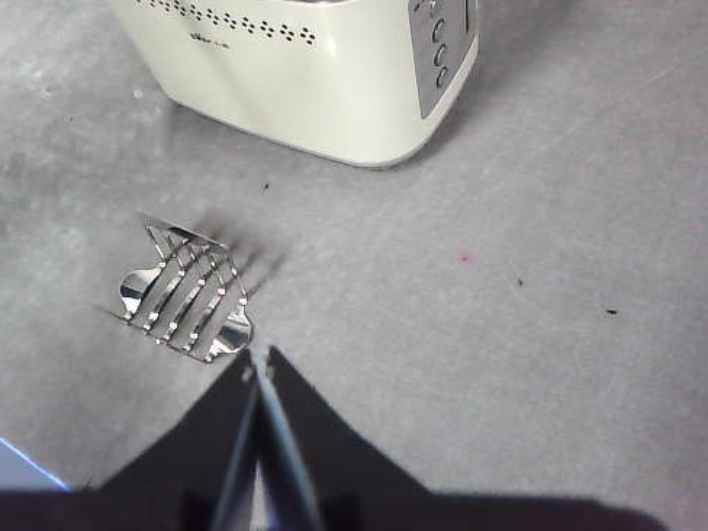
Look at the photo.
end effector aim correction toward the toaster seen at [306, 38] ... right by 0.026 meters, up by 0.044 meters
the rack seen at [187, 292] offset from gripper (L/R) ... left by 0.053 meters
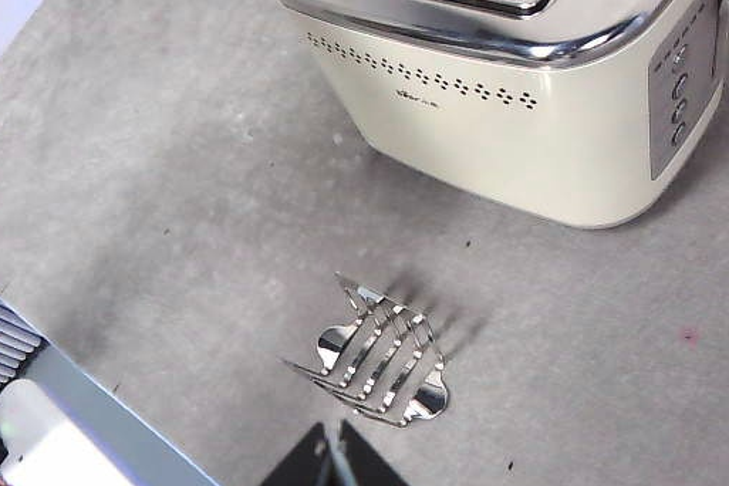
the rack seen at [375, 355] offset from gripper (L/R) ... right by 0.032 meters
